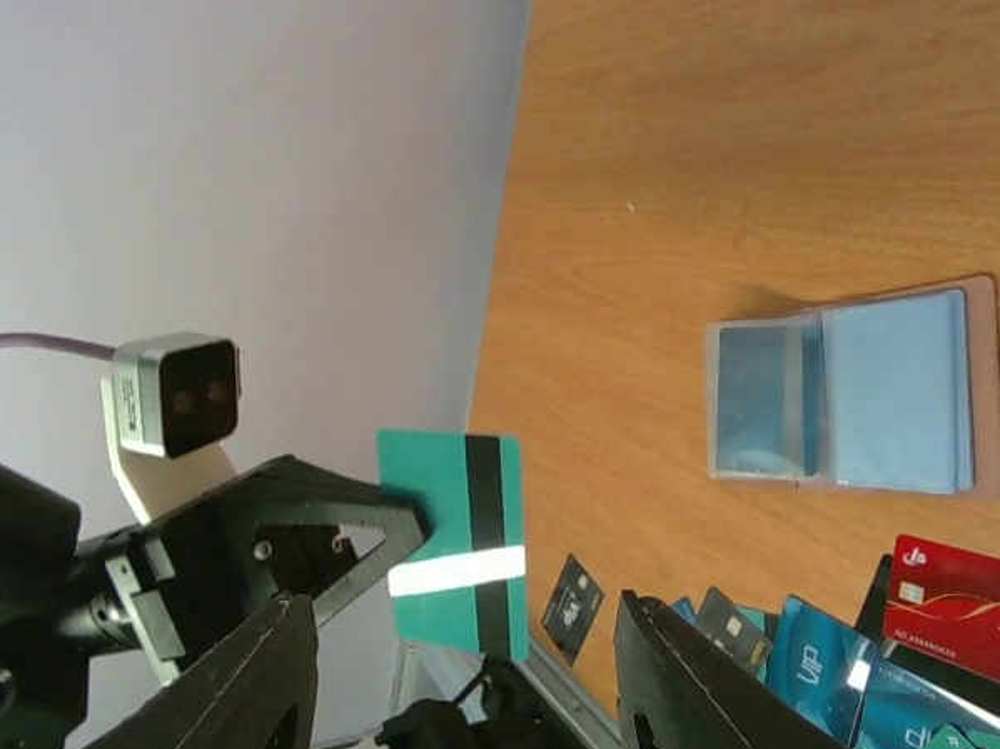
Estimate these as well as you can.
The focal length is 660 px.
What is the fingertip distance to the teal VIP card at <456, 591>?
149 mm
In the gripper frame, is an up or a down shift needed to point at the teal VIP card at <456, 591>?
down
